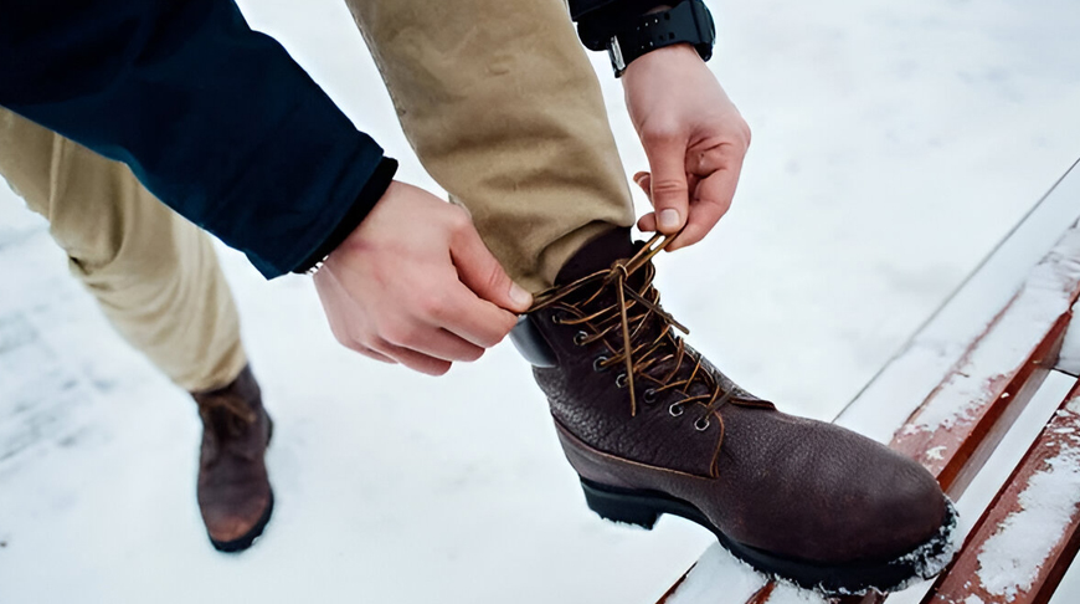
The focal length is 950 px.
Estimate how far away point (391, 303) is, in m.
0.579
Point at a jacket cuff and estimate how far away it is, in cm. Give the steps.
Position in the image: (354, 214)
Edge pixels: (302, 274), (396, 160)
Apparent span = √((396 - 302)² + (274 - 160)²) = 148 px
Actual span ≈ 8.9 cm
Distance = focal length · actual span / apparent span = 950 · 8.9 / 148 = 57.1 cm
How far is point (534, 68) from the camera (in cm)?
69.5
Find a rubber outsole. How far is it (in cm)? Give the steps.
Position in the image: (767, 561)
Edge pixels: (585, 497), (931, 576)
Apparent span = √((931 - 585)² + (576 - 497)²) = 355 px
Actual span ≈ 26.2 cm
Distance = focal length · actual span / apparent span = 950 · 26.2 / 355 = 70.1 cm
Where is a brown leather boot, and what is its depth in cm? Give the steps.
Position in the image: (716, 443)
Edge pixels: (526, 316), (929, 577)
Apparent span = √((929 - 526)² + (577 - 316)²) = 480 px
Actual span ≈ 36.8 cm
Distance = focal length · actual span / apparent span = 950 · 36.8 / 480 = 72.8 cm
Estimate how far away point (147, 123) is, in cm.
53.5
